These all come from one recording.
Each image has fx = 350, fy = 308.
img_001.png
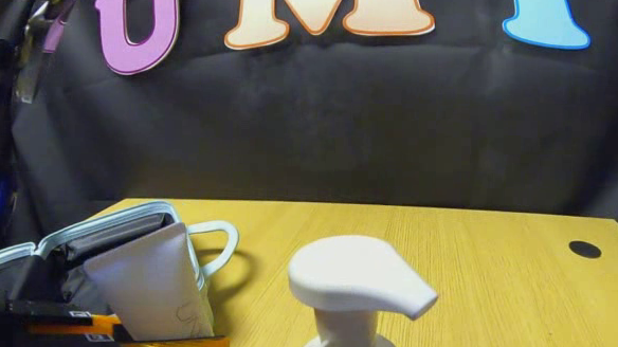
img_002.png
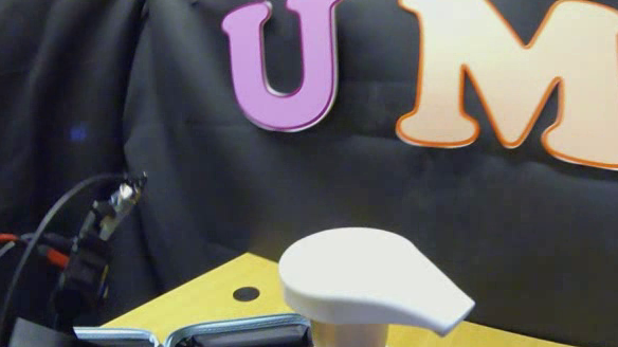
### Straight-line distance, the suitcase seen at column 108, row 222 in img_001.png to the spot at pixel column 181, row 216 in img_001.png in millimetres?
about 180 millimetres

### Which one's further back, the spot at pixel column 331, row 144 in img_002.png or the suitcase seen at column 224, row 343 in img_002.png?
the spot at pixel column 331, row 144 in img_002.png

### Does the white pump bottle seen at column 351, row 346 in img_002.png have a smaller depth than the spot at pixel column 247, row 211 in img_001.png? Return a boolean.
true

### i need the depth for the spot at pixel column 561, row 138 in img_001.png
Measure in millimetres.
about 466 millimetres

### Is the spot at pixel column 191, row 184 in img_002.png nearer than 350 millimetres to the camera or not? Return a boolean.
false

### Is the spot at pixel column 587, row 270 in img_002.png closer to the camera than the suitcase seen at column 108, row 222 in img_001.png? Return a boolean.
true

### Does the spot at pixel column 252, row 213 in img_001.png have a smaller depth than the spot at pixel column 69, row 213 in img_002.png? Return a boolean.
true

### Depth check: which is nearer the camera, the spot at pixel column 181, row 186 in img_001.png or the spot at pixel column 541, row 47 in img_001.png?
the spot at pixel column 541, row 47 in img_001.png

